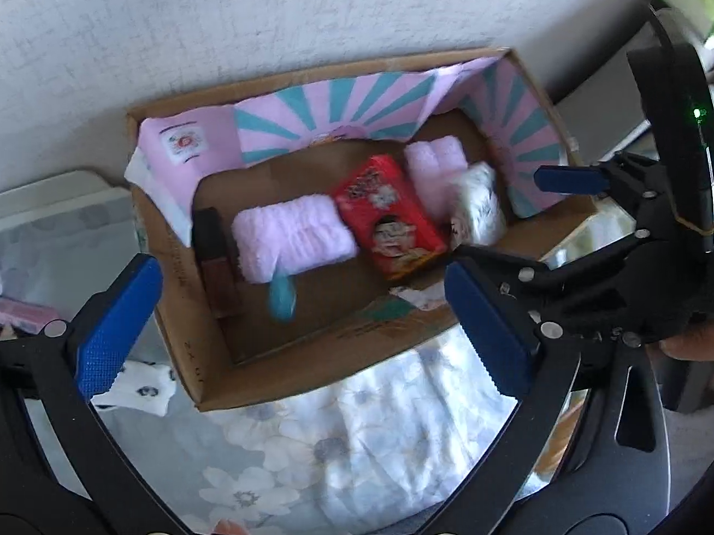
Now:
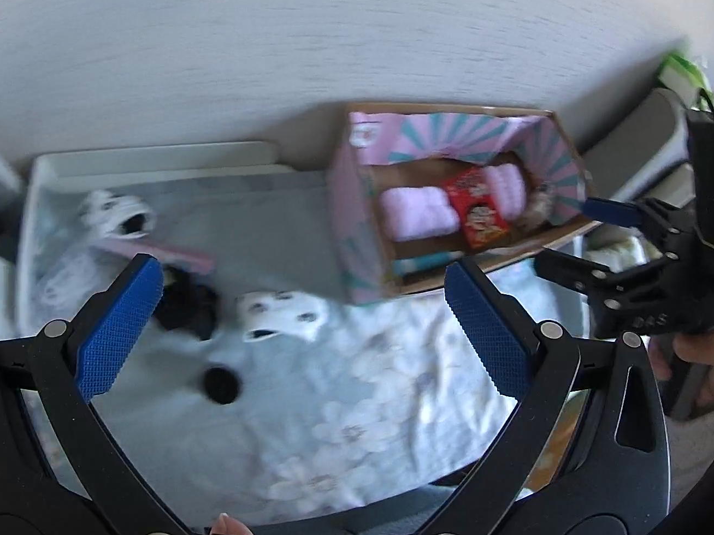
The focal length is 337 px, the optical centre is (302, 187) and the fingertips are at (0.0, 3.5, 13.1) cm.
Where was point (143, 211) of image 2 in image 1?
out of view
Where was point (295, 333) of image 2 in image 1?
[139, 407]
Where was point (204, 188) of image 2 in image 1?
[43, 231]
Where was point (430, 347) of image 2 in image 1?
[331, 409]
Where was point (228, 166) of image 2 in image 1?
[63, 199]
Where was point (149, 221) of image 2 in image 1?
out of view
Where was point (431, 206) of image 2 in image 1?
[309, 229]
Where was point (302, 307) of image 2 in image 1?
[141, 380]
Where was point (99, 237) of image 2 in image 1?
out of view
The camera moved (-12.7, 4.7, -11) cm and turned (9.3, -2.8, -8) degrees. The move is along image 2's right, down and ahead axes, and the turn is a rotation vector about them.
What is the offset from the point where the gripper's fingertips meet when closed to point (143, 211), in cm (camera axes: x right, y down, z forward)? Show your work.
Match in image 1: out of view, so can't triangulate
Depth: about 30.5 cm
Right of the camera: about -15.7 cm
Down from the camera: about 2.3 cm
From the fingertips = (right, down, depth) - fingertips = (-15.7, 2.3, 30.5) - (0.0, 3.5, 13.1) = (-15.7, -1.2, 17.4) cm
Is that point where the fingertips would close? no
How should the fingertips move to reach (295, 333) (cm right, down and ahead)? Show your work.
Match in image 1: (139, 407)
Lens distortion: too large to triangulate
Depth: about 29.1 cm
Right of the camera: about -0.7 cm
Down from the camera: about 13.5 cm
From the fingertips = (right, down, depth) - fingertips = (-0.7, 13.5, 29.1) - (0.0, 3.5, 13.1) = (-0.7, 10.0, 16.0) cm
Is that point where the fingertips would close? no
